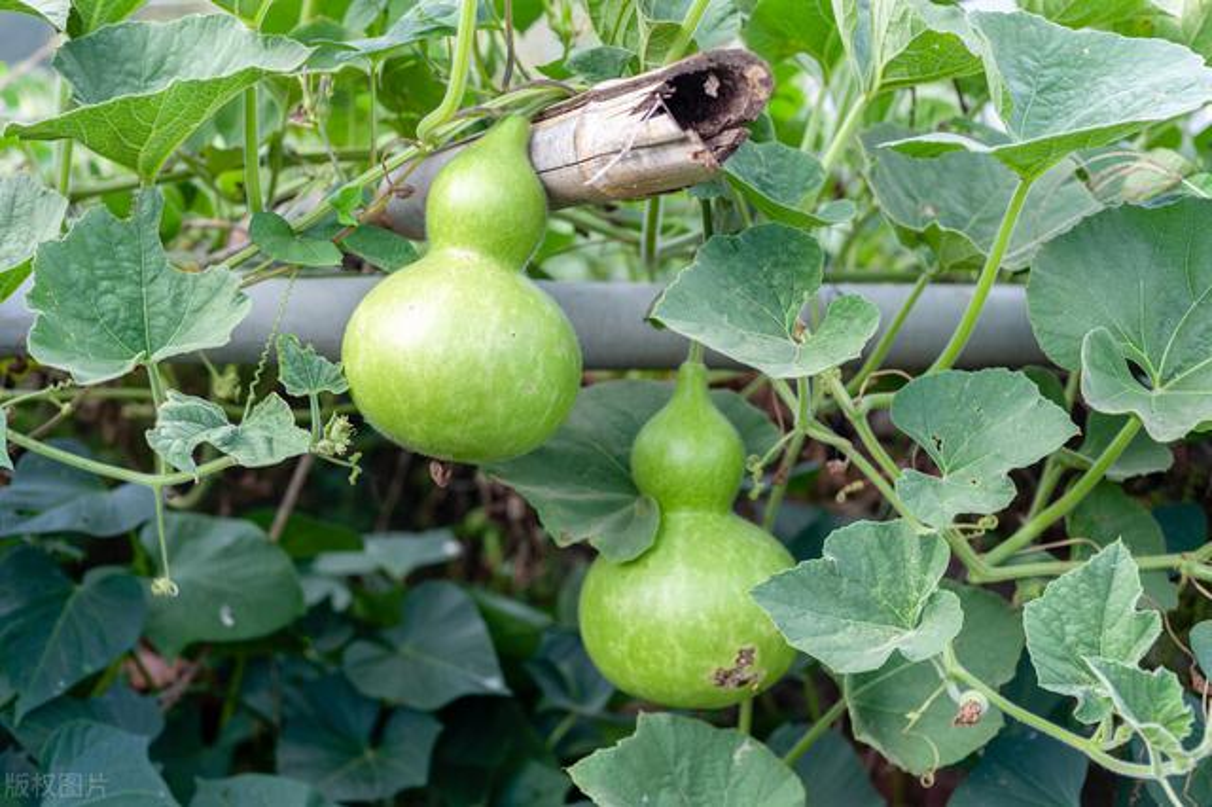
Can you measure the gourd neck at (489,199) to the large green gourd at (470,319)? Answer in a sentence. They're about 8.2cm apart.
What's the distance from my viewpoint to the large green gourd at (470,319)? Answer in a sentence. It's roughly 88.4cm from the lens.
How distant is the broad green leaf at (160,84) from the spot at pixel (926,554)? Tell me briefly. About 46.2cm apart.
How far does the camera sit from the gourd neck at (489,199)? Tell me briefly. Roughly 93.5cm from the viewpoint.
Are the camera and the broad green leaf at (160,84) less than 200cm apart? Yes or no? yes
What's the distance from my viewpoint to the spot at pixel (928,641)? Answer in a sentence. I'd say 84.5cm.
